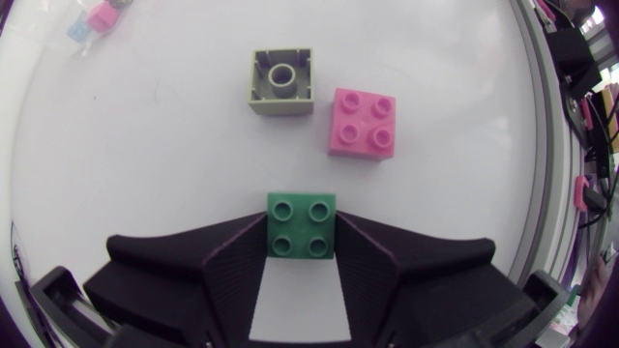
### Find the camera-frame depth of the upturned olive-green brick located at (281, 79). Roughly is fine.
11 centimeters

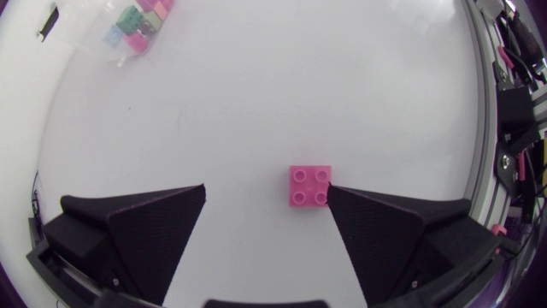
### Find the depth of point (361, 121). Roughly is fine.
16 centimeters

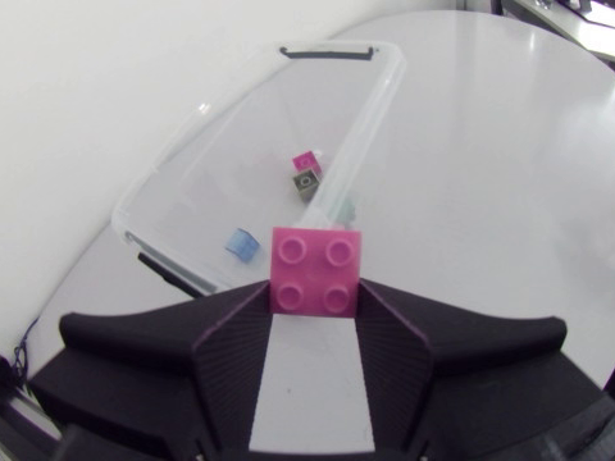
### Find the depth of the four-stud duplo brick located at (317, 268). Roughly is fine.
10 centimeters

